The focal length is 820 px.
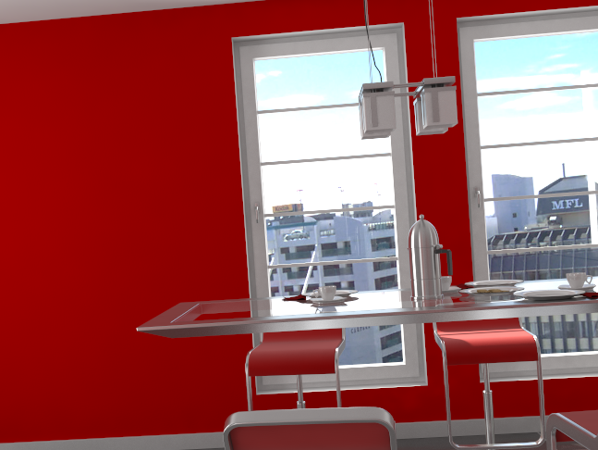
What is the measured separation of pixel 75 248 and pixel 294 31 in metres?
1.82

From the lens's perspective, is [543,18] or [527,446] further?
[543,18]

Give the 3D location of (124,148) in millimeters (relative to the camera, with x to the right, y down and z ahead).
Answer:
(-1036, -452, 4826)

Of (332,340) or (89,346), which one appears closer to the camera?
(332,340)

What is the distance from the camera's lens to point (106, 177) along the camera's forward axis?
483 centimetres

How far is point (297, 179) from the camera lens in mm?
4930

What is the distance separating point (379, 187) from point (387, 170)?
11cm

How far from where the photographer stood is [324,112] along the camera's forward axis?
493cm

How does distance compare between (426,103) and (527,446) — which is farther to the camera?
(527,446)

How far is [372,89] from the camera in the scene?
274 cm

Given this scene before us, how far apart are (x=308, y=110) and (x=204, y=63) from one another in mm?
673

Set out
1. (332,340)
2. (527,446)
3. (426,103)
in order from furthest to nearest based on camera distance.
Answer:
(332,340), (527,446), (426,103)

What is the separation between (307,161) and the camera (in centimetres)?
492

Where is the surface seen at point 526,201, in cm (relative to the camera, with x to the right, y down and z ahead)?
(133, -14, 490)

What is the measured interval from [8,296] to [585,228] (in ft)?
11.3

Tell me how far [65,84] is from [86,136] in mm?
334

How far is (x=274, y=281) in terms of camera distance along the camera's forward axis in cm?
493

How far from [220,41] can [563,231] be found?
2298 mm

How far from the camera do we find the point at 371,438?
1903 millimetres

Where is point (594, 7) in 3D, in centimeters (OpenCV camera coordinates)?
(169, -124, 481)

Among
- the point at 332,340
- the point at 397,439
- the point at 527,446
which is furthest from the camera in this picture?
the point at 397,439

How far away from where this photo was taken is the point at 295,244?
4.93 meters

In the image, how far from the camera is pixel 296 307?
9.14ft
